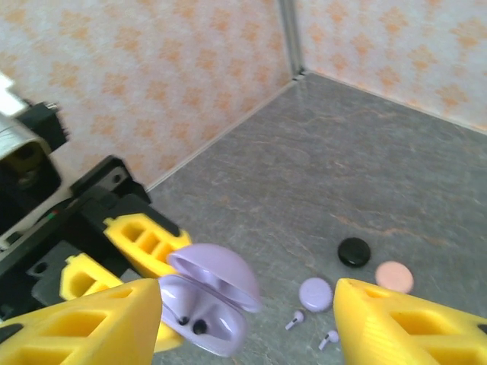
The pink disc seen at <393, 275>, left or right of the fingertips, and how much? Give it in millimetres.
209 millimetres right
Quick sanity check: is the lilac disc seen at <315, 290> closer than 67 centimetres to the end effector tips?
Yes
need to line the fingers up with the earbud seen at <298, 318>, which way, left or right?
Right
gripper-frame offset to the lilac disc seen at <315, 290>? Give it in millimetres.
101 millimetres right / 267 millimetres down / 254 millimetres forward
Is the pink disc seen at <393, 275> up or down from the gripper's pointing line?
Down
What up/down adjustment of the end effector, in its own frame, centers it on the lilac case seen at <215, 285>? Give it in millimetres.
31 millimetres down
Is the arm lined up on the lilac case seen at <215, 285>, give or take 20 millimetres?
No
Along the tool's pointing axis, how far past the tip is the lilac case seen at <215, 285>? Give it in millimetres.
34 millimetres
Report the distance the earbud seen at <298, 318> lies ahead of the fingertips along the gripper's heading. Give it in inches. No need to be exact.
9 inches
